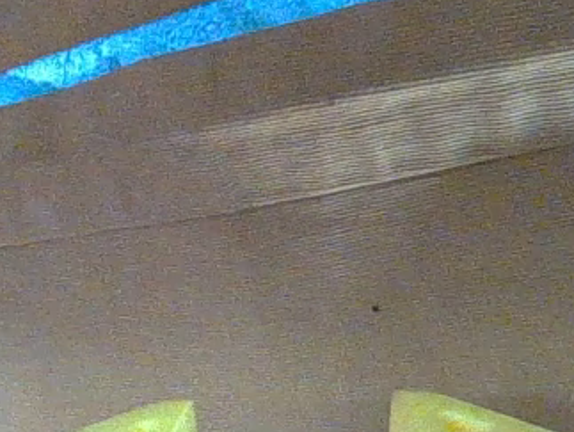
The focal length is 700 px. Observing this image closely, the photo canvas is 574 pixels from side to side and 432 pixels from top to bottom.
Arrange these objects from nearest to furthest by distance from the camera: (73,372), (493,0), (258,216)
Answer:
(493,0) → (258,216) → (73,372)

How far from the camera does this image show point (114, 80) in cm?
14.3

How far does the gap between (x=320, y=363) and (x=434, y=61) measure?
0.213ft

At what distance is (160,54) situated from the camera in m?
0.138

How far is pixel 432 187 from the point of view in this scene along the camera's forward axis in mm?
126

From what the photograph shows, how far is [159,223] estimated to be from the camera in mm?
149

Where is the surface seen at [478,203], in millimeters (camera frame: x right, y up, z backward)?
(34, 2, -124)

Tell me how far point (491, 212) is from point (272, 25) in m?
0.052

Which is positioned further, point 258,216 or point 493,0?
point 258,216

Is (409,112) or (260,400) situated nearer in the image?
(409,112)

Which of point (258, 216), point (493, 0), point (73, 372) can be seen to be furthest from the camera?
point (73, 372)

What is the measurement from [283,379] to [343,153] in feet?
0.166

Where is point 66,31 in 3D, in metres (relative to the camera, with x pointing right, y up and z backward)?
(-0.047, 0.039, -0.144)

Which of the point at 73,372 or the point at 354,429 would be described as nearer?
the point at 354,429

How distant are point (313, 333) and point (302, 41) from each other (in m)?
0.058

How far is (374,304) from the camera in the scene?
136 mm

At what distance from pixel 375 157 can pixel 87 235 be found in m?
0.069

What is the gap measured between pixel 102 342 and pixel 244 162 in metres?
0.058

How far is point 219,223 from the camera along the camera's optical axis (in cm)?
14.3

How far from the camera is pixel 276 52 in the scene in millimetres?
129

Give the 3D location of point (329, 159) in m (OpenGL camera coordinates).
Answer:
(0.008, 0.011, -0.131)

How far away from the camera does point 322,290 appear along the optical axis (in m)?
0.139

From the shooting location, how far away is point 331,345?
14.2cm
